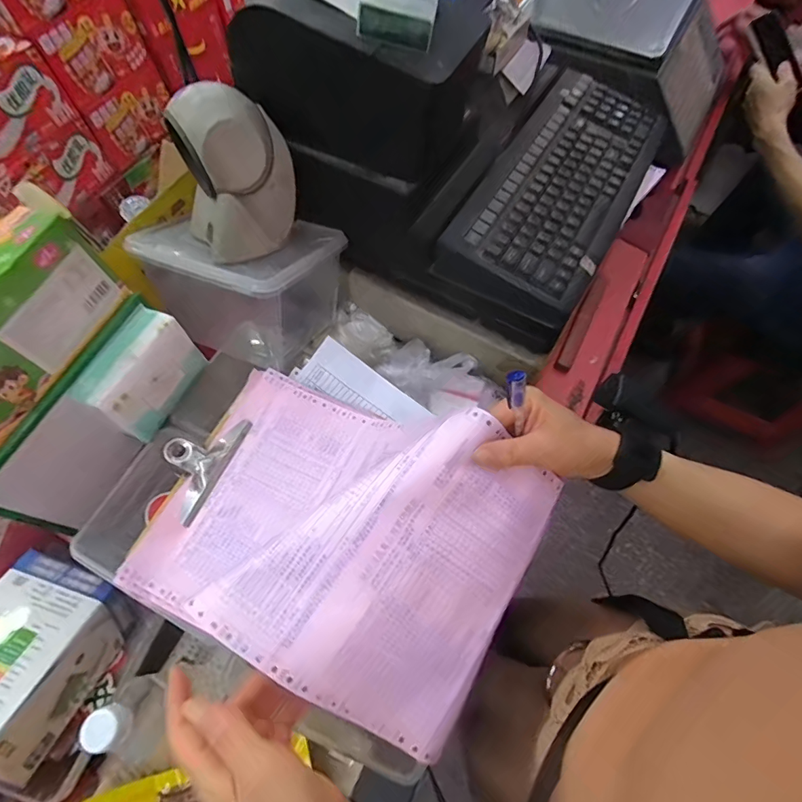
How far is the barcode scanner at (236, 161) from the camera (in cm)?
43.8
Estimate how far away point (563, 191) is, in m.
0.515
